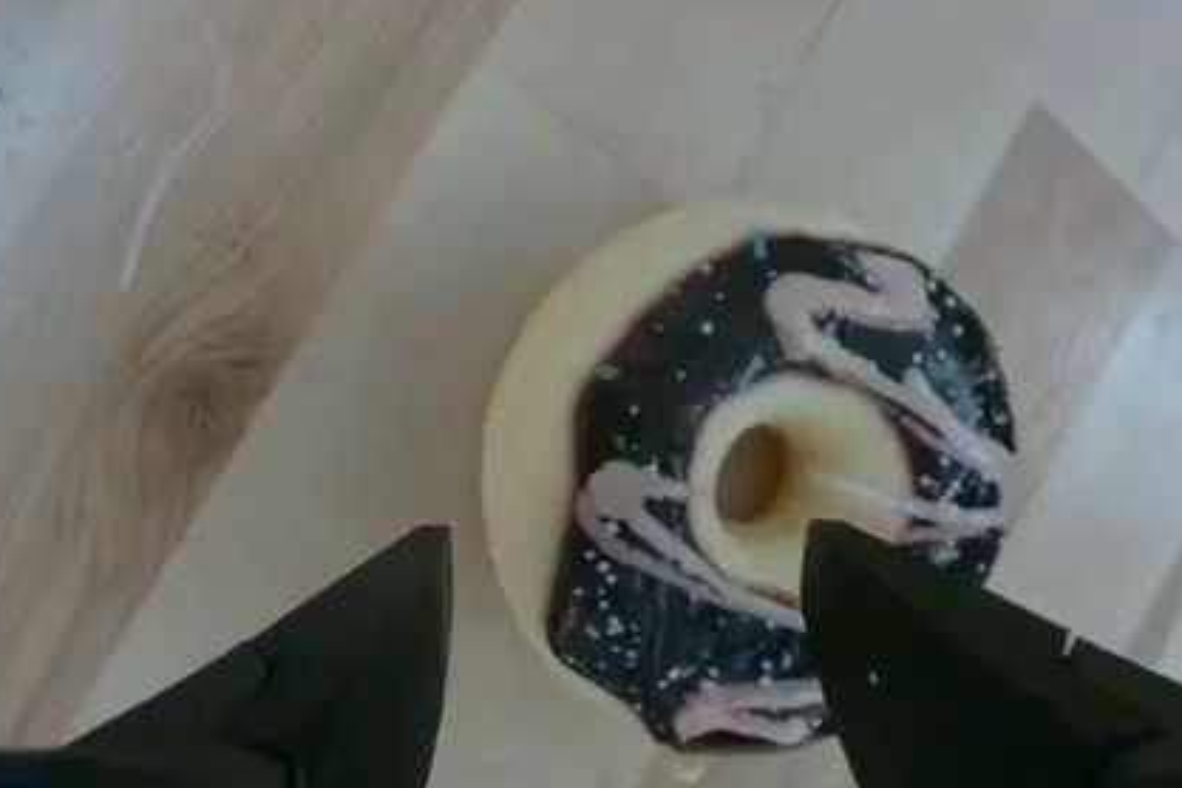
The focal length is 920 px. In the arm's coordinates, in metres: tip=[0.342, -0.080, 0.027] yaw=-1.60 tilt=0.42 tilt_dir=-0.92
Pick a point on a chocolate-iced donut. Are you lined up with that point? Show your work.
Chocolate-iced donut: at (755, 352)
Going straight down, the gripper lands at: (613, 547)
Gap right in the image: about 0.019 m
Gap up in the image: about 0.025 m
Image right, in the arm's axes = (cos(yaw), sin(yaw)) = (cos(-1.60), sin(-1.60)) = (-0.029, -1.000)
Image up, in the arm's axes = (-sin(yaw), cos(yaw)) = (1.000, -0.029)
Move = gap right * image right + gap up * image up = 0.019 * (-0.029, -1.000) + 0.025 * (1.000, -0.029) = (0.024, -0.020) m
Target = tip + move = (0.342, -0.080) + (0.024, -0.020) = (0.366, -0.100) m
Length of the move = sqrt(0.024^2 + (-0.020)^2) = 0.031 m
Lined up (within 0.02 m)? 0.031 >= 0.02, so no
